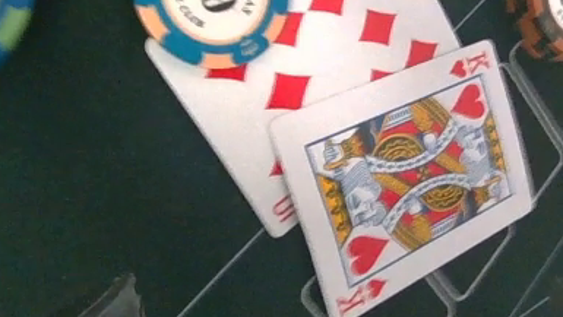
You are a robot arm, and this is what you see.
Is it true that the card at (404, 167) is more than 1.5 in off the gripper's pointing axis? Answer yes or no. No
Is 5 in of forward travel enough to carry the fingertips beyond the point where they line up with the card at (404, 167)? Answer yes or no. Yes
